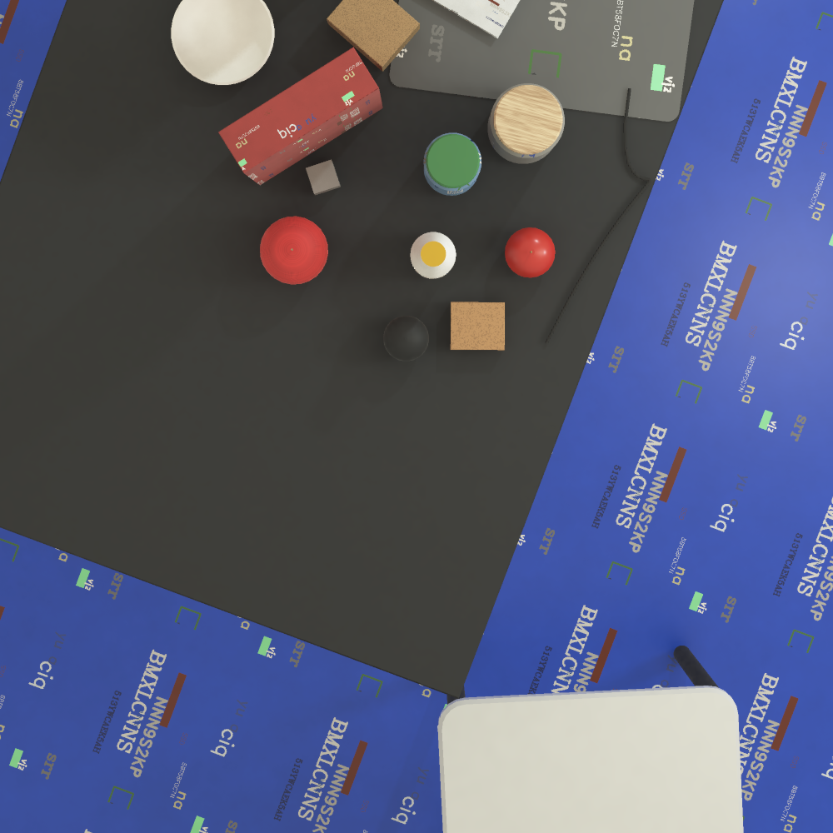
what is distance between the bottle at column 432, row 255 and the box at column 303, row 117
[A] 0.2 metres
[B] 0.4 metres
[A]
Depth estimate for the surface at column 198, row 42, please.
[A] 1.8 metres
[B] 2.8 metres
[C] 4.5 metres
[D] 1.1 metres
[B]
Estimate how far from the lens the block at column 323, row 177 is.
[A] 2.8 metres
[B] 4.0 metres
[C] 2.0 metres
[A]
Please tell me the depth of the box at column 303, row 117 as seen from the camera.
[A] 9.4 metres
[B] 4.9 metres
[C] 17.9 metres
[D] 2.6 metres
[D]
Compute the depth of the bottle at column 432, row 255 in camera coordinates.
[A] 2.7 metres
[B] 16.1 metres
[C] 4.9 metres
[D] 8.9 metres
[A]
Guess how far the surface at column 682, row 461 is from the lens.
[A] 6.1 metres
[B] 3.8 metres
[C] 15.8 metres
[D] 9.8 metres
[B]
